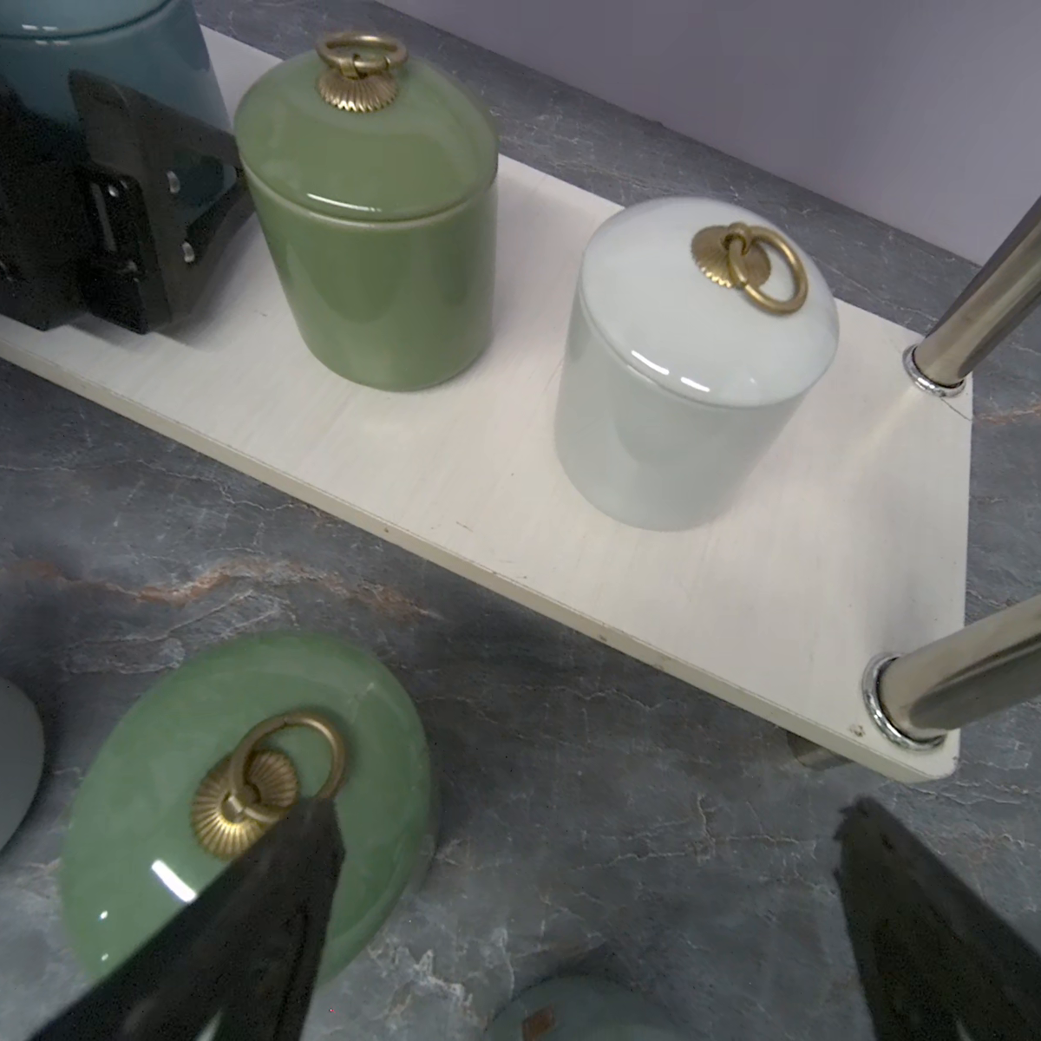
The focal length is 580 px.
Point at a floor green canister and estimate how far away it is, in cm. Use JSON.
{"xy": [365, 139], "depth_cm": 16.0}
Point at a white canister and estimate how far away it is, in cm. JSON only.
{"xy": [701, 344], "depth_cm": 14.7}
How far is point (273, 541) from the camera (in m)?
0.256
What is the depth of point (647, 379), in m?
0.150
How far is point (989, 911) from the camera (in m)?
0.070
